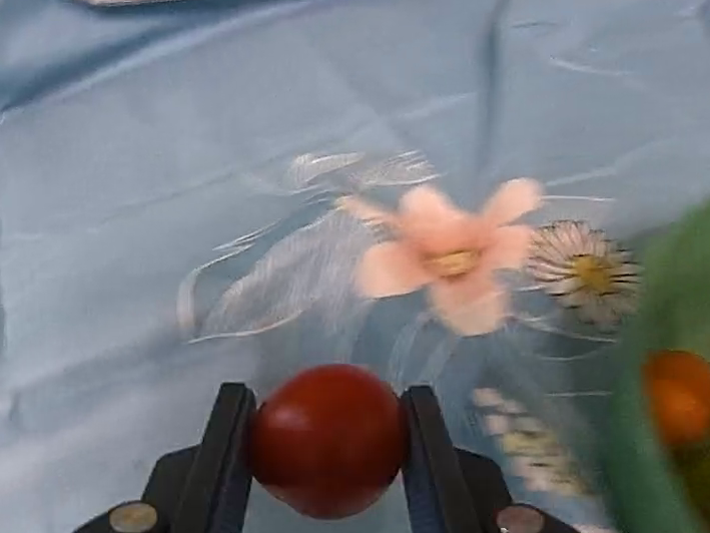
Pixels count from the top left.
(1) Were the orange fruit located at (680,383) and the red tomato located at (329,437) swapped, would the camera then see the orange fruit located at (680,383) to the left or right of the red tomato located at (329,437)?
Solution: left
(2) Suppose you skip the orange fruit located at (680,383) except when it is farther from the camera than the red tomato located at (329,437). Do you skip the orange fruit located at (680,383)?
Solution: no
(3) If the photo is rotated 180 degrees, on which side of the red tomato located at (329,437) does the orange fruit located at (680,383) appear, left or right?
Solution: left
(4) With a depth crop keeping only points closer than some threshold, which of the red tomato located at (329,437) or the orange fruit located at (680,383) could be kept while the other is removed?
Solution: the red tomato
